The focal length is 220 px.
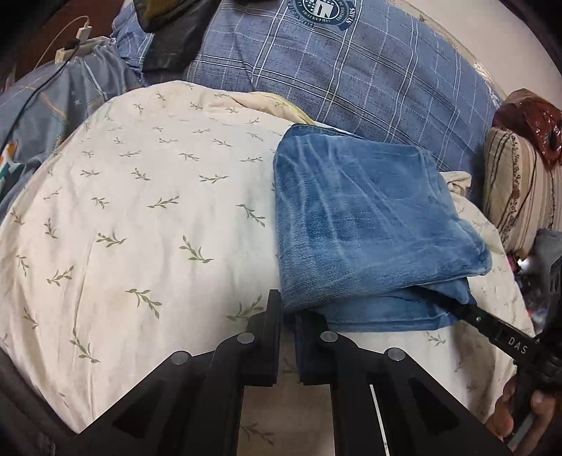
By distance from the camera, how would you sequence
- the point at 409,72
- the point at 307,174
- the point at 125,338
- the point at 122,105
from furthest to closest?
the point at 409,72 > the point at 122,105 > the point at 307,174 > the point at 125,338

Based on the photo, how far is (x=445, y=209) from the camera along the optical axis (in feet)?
0.522

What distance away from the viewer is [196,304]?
0.398 ft

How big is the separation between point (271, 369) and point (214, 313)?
6.8cm

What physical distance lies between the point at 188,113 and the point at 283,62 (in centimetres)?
22.1

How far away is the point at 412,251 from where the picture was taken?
11.2 cm

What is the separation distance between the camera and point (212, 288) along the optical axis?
13.0 cm

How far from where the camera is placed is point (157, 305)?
0.112m

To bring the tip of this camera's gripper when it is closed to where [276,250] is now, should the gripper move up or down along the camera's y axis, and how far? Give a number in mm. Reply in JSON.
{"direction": "up", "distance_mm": 25}

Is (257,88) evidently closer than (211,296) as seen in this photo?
No

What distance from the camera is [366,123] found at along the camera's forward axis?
0.390m

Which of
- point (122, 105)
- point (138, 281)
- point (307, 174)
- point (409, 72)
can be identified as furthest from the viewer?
point (409, 72)

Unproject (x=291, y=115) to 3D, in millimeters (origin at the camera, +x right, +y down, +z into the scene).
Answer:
(15, -221, 346)

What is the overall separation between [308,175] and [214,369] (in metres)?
0.135

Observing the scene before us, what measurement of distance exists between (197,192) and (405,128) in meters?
0.462

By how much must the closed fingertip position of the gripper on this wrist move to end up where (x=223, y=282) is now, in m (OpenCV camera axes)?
(-0.038, -0.006, 0.004)

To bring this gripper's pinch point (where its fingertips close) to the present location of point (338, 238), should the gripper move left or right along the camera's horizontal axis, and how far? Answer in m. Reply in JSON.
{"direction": "right", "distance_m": 0.031}

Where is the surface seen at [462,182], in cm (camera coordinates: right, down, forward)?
(46.6, -14.5, 40.2)

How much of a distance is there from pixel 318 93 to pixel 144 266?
43.0cm

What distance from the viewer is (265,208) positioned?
18.3cm

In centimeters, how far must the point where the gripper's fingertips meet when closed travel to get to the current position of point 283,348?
3.5

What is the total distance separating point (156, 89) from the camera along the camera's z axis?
275 mm

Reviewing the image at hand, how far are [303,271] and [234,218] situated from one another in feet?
0.266

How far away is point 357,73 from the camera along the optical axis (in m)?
0.341

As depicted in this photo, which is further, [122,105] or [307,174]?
[122,105]

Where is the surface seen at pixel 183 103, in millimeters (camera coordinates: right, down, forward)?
(-176, -238, 298)
